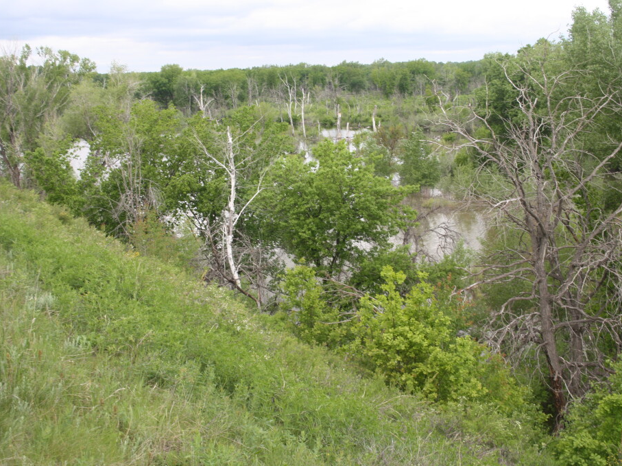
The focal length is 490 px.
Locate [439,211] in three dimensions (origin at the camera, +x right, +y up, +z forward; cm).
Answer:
(960, 162, 3680)

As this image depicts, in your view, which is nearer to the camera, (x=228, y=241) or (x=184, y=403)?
(x=184, y=403)

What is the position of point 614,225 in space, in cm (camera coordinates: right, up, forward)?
(740, 18, 1195)

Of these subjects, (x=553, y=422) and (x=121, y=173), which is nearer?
(x=553, y=422)

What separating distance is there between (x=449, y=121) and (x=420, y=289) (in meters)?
3.55

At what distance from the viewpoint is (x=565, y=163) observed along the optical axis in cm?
1003

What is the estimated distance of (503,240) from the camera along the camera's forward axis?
17370 millimetres

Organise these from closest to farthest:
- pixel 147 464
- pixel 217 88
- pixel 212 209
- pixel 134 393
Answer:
pixel 147 464 → pixel 134 393 → pixel 212 209 → pixel 217 88

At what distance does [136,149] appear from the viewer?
21881 mm

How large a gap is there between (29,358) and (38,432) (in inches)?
33.3

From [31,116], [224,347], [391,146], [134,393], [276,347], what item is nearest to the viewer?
[134,393]

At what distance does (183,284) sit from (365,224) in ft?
34.0

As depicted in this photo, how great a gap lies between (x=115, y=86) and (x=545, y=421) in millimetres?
36440

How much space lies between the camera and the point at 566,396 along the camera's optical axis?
9.72 meters

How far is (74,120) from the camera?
3459cm

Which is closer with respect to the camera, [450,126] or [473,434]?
[473,434]

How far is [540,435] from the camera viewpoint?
8164 mm

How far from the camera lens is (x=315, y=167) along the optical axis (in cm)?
2000

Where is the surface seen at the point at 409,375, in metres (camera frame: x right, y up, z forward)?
(1.76, -2.56, 8.80)

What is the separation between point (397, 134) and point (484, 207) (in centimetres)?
3490

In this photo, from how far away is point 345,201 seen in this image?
58.3 ft

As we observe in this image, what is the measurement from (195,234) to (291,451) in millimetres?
13938

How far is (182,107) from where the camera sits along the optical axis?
7166 centimetres
